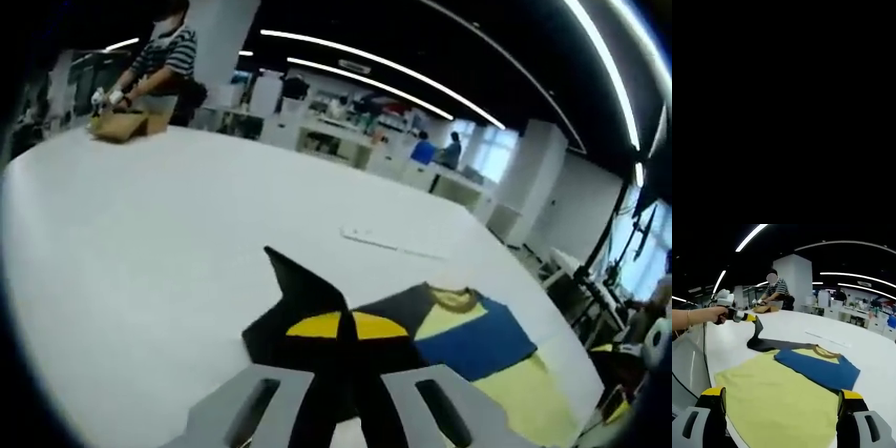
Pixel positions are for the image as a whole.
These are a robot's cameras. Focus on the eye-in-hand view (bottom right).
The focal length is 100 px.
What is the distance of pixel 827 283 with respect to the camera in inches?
174.56

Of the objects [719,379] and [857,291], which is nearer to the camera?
[719,379]

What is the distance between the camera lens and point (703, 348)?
438 millimetres

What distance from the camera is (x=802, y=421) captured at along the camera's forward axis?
0.480 feet

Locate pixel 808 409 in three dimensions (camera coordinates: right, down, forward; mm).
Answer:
(56, 162, 172)

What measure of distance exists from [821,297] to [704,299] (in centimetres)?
534.7

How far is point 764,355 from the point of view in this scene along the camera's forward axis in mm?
380

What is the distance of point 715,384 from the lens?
22.9 cm

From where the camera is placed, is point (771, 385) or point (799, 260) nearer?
point (771, 385)

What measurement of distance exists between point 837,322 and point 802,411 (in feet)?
3.020

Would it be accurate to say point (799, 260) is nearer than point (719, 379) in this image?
No

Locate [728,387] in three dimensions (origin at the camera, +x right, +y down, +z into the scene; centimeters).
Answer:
(-16.3, 14.8, 22.7)

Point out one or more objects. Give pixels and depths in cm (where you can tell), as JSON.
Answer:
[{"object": "blue sleeve", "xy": [819, 369], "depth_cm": 29.6}, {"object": "dark sleeve", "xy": [759, 341], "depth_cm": 50.4}, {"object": "yellow shirt", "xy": [780, 397], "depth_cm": 20.9}, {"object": "broad white table", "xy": [887, 360]}]

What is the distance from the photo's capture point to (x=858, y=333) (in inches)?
24.60

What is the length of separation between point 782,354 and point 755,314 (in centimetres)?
106.8

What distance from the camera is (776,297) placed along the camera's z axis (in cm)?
162.7

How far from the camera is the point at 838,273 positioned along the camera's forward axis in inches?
145.25

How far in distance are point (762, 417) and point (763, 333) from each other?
0.511 m
